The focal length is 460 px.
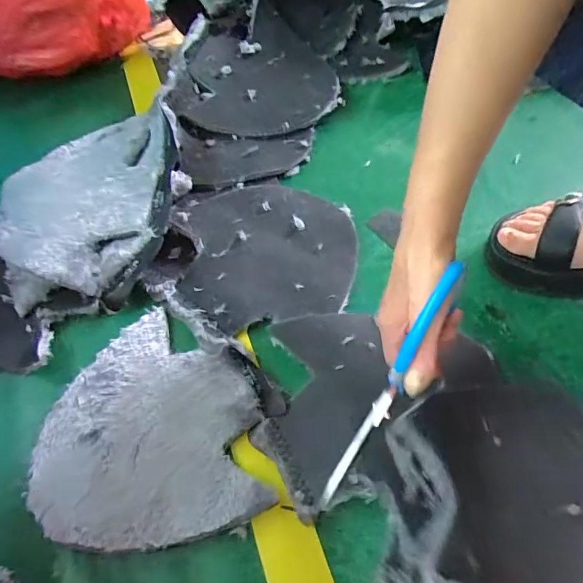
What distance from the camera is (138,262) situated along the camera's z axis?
1.573 feet

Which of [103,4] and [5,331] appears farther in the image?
[103,4]

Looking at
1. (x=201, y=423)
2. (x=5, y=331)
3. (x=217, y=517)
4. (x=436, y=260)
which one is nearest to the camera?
(x=436, y=260)

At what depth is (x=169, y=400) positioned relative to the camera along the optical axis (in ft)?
1.38

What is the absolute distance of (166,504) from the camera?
37.6 centimetres

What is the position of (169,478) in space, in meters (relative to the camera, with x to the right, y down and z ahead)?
(-0.103, 0.159, 0.386)

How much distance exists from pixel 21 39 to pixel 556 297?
30.53 inches

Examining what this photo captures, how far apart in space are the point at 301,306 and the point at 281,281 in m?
0.04

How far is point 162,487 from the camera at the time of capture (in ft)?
1.26

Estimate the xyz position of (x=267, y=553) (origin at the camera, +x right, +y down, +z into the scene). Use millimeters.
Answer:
(-19, 208, 360)

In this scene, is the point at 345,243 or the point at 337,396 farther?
the point at 345,243

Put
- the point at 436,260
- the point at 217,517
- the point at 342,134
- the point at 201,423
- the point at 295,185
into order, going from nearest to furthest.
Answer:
the point at 436,260 → the point at 217,517 → the point at 201,423 → the point at 295,185 → the point at 342,134

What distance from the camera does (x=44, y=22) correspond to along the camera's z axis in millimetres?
651

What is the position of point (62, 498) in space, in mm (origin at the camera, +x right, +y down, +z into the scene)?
(-192, 173, 383)

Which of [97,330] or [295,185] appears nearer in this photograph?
[97,330]

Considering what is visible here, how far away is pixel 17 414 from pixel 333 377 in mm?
303

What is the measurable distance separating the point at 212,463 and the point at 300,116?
0.45 m

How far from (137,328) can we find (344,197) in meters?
0.28

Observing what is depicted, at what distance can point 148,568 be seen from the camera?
365 millimetres

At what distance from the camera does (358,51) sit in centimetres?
67.9

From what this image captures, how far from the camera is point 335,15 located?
2.196ft

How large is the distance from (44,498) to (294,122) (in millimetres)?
508

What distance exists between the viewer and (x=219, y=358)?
44.1cm
